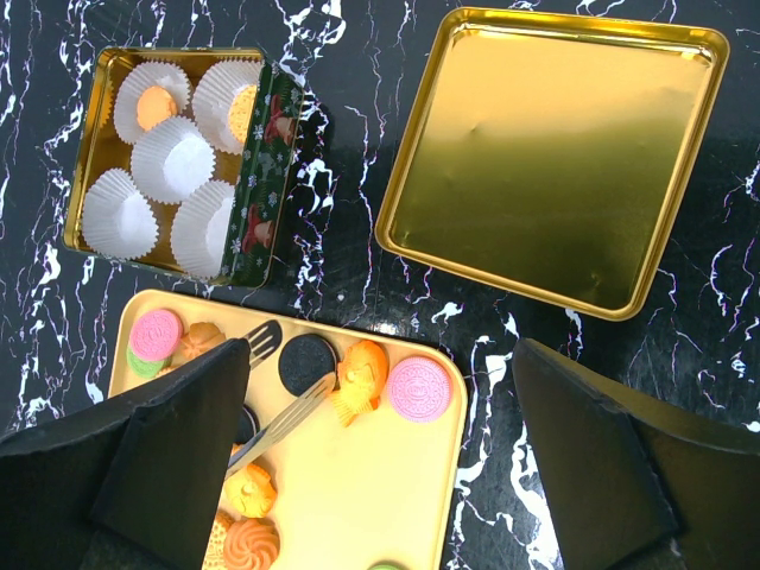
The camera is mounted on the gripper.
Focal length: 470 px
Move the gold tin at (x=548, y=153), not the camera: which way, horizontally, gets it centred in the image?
left

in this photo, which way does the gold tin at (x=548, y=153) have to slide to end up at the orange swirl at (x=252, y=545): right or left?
left

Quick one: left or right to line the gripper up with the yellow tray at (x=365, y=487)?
left

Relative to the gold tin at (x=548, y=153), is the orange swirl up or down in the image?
down

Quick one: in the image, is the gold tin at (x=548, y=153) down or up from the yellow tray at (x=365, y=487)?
up

